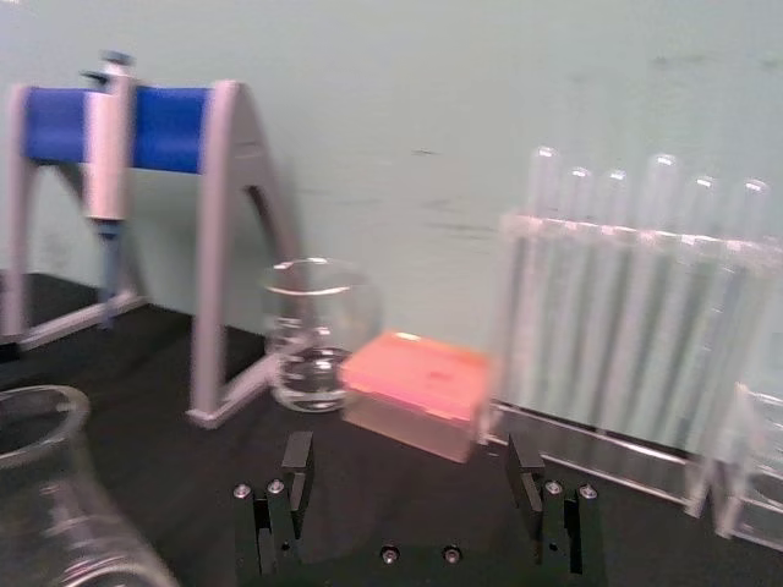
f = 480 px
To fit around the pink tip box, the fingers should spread 12 cm.
